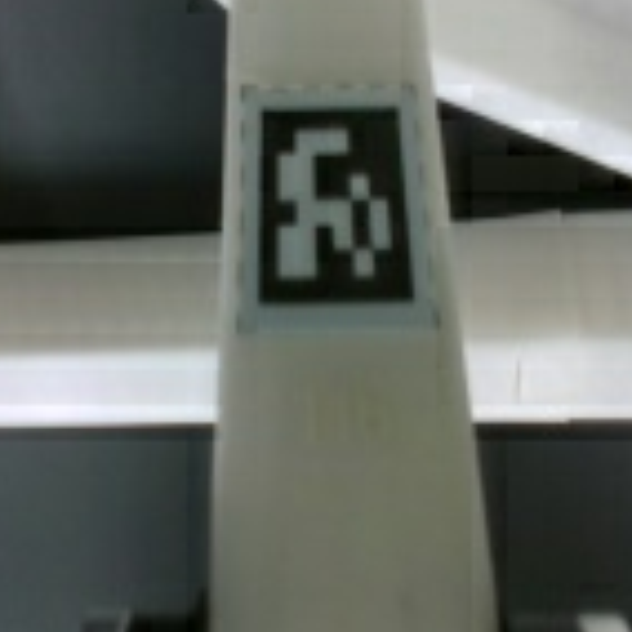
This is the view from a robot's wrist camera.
What is the depth value of pixel (353, 349)?
~8.3 cm

Give me the range from the camera to pixel (362, 398).
~8.1 cm

Quick one: pixel (255, 540) or pixel (51, 598), which is farther out from the camera?
pixel (51, 598)

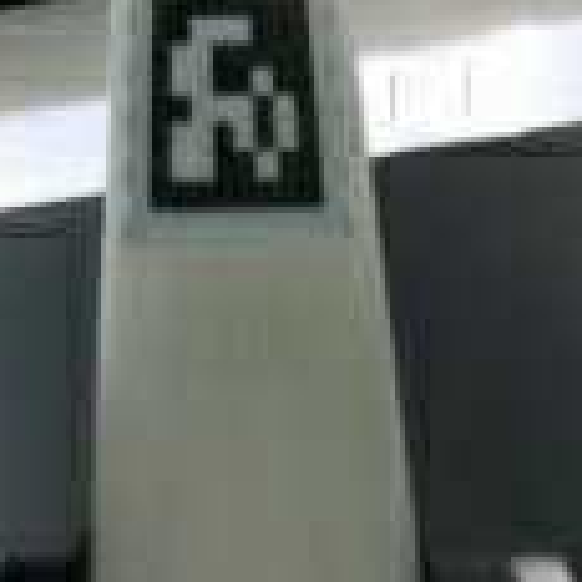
What is the depth value of pixel (291, 432)?
~7.9 cm

Give me the range from the camera to pixel (463, 458).
~34.2 cm

Quick one: pixel (407, 189) or pixel (301, 523), which is farther out from the camera?
pixel (407, 189)

